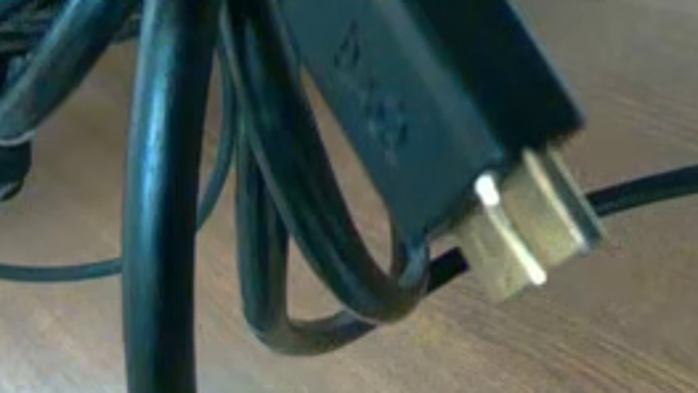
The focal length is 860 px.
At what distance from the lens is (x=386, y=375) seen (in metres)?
0.535

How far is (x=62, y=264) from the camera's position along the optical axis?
75.5cm

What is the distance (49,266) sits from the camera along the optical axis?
2.489ft

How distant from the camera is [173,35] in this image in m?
0.088

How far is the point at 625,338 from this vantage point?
1.547 feet

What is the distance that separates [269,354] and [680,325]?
10.58 inches

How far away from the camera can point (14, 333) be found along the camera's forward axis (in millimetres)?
728

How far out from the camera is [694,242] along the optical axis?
48.4 cm

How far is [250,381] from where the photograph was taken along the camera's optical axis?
584mm

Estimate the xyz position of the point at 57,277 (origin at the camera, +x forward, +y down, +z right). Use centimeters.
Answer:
(74.2, 6.5, -23.4)

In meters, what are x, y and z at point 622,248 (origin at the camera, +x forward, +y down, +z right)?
(0.505, 0.031, 0.165)

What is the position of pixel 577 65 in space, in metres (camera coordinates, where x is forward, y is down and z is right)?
(0.611, -0.096, 0.168)

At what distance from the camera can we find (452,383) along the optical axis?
1.668 feet
